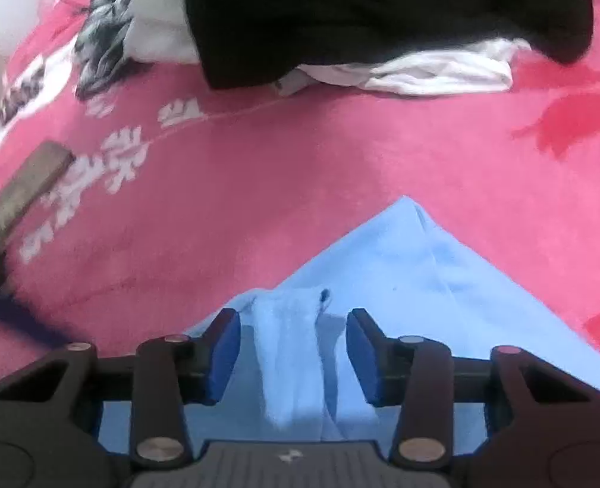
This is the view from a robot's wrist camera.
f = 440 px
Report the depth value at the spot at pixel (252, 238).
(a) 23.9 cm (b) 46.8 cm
a
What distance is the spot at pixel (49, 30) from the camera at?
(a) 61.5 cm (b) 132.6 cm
a
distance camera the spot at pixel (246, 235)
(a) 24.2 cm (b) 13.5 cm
a
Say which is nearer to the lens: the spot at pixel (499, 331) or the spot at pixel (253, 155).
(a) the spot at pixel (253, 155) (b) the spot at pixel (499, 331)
b
